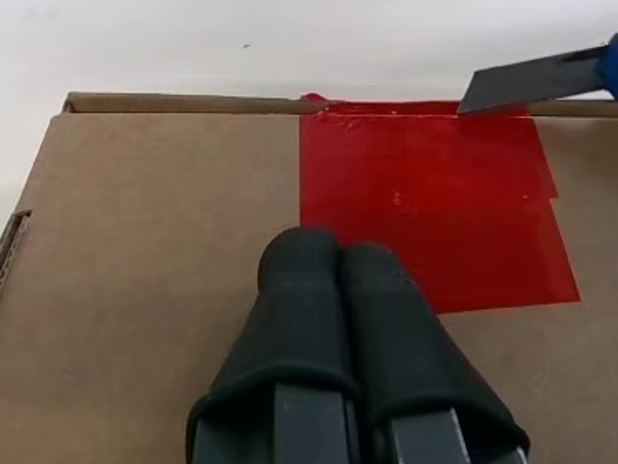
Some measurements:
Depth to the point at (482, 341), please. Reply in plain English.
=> Seen from the camera, the point at (482, 341) lies at a depth of 4.2in.
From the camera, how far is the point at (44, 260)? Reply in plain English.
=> The distance from the camera to the point at (44, 260) comes out to 4.6in.
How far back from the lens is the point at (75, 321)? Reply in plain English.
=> The camera is separated from the point at (75, 321) by 4.2in.
